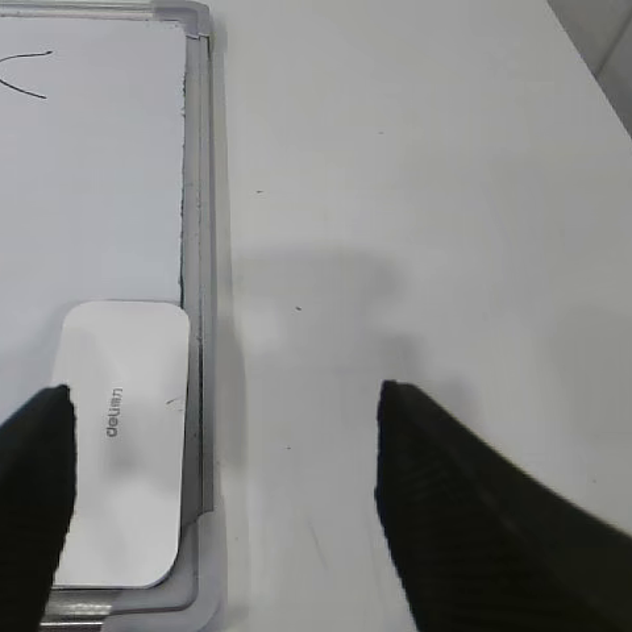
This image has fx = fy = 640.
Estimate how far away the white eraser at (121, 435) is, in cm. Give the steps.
Real size ≈ 13.8 cm
Opposite edges: (121, 300), (121, 589)
Size in the image = 589 - 300 = 289 px
Depth = focal length × real size / size in the image = 640 × 13.8 / 289 = 30.6 cm
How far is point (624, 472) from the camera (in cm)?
33.4
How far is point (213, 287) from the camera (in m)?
0.381
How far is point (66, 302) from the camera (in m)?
0.366
